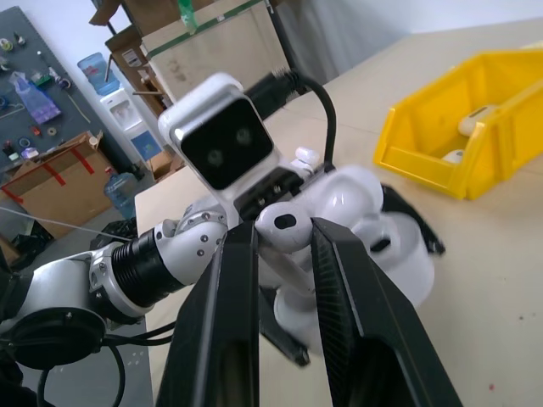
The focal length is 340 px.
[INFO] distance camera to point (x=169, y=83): 39 in
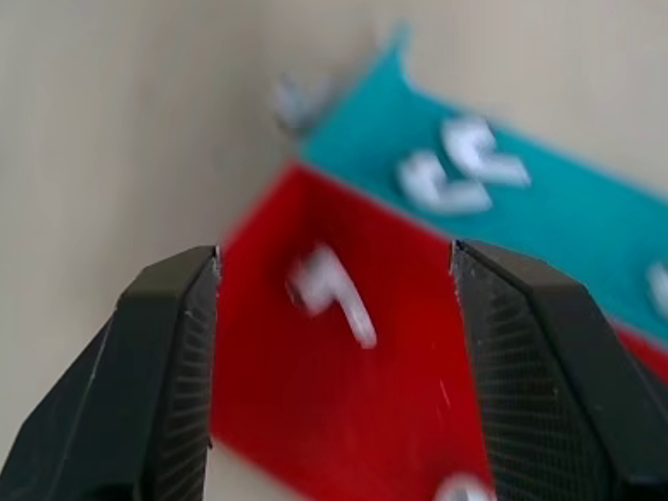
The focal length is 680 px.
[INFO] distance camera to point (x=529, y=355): 3 in
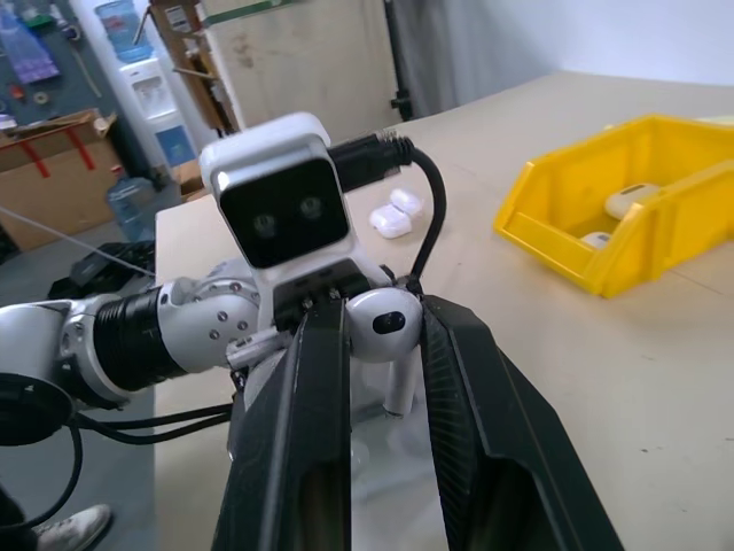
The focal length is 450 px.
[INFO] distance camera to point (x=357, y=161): 7 in
